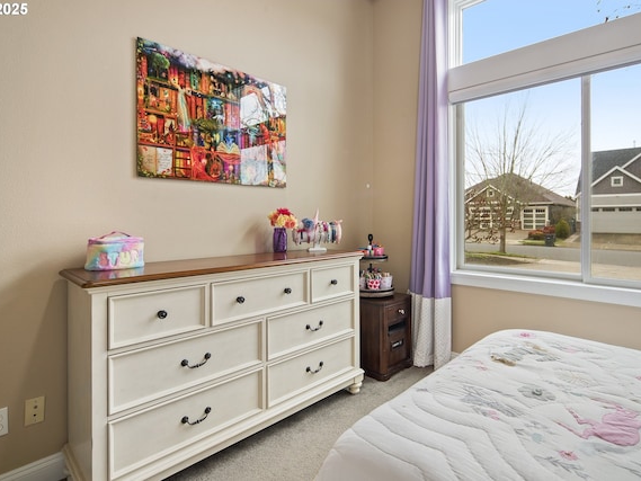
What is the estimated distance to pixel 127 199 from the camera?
1942 mm

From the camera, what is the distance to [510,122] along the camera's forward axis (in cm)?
276

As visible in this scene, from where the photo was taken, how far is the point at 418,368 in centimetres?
289

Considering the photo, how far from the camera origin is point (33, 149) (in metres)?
1.67

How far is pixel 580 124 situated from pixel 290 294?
2.26m

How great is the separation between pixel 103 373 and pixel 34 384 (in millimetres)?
557

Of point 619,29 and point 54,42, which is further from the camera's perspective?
point 619,29

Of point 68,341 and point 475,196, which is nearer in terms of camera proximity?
point 68,341

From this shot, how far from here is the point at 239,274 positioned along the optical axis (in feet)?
5.92

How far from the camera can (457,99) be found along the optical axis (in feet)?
9.25

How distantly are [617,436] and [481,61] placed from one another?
8.65 ft

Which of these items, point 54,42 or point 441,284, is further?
point 441,284

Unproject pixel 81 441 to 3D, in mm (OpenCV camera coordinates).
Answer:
(-994, 838, 1563)

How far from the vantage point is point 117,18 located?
1884 mm

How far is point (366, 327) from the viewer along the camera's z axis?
2723 mm

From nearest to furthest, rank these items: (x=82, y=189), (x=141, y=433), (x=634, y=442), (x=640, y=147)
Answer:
1. (x=634, y=442)
2. (x=141, y=433)
3. (x=82, y=189)
4. (x=640, y=147)

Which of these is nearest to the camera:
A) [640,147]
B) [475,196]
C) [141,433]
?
[141,433]

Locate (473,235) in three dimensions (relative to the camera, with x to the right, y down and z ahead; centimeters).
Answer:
(128, -4, 297)

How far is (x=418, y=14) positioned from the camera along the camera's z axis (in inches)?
119

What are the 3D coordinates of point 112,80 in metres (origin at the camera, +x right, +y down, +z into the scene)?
(-1.04, -0.80, 1.87)

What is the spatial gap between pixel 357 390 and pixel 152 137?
2.01 meters

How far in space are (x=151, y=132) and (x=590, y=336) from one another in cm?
290

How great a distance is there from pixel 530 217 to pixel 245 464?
8.12ft
